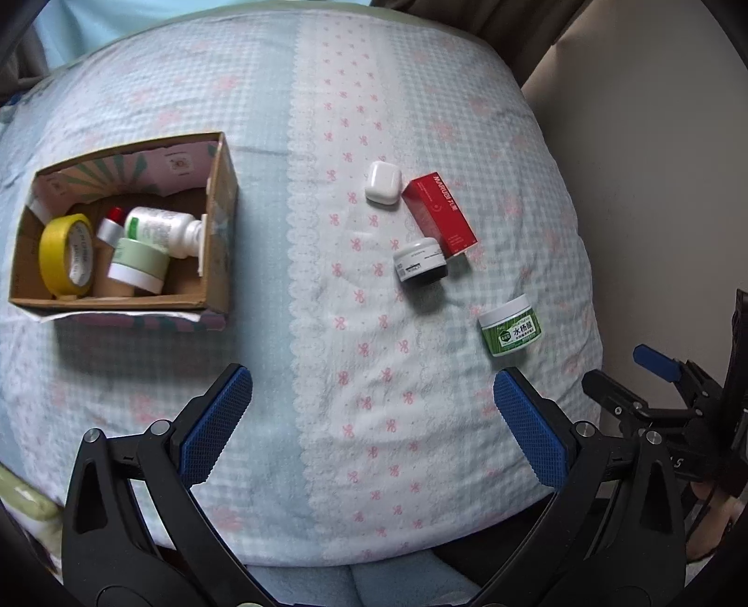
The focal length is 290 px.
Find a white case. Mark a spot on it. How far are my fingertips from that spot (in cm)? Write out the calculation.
Where the fingertips would meet: at (373, 360), depth ≈ 13.1 cm
White case: at (383, 182), depth ≈ 33.8 cm
Ahead = object depth − fingertip depth = 33.8 − 13.1 = 20.7 cm
Right of the fingertips ≈ 1.1 cm
Down from the fingertips ≈ -16.2 cm
Straight-line distance = √(ahead² + right² + down²) = √(20.7² + 1.1² + (-16.2)²) = 26.3 cm
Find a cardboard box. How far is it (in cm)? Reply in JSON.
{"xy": [216, 224], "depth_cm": 22.0}
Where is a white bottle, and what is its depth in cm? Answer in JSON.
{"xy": [159, 231], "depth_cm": 23.2}
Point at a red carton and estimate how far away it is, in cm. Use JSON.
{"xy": [439, 216], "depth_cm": 32.3}
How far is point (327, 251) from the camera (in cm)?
32.4
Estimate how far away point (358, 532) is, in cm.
25.3
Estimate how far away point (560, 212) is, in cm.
43.0
